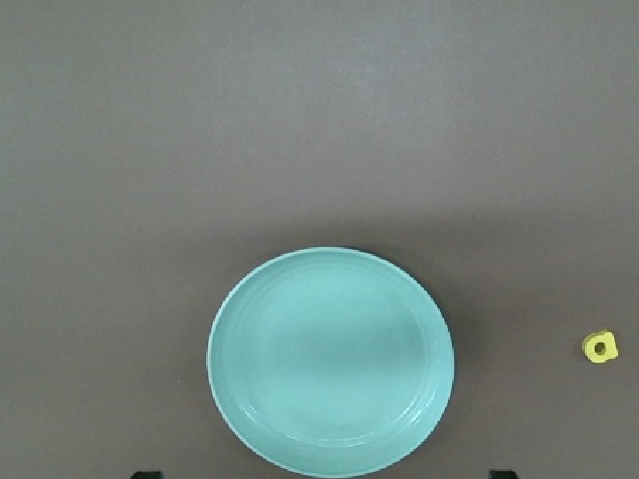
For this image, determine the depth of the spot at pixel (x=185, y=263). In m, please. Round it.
0.45 m.
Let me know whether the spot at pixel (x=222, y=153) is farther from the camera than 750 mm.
No.
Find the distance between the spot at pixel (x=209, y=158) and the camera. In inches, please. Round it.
17 in.
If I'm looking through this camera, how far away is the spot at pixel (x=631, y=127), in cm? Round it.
40 cm.
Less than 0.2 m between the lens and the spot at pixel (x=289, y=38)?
No.
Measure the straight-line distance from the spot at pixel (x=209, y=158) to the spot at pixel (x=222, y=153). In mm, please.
11 mm.
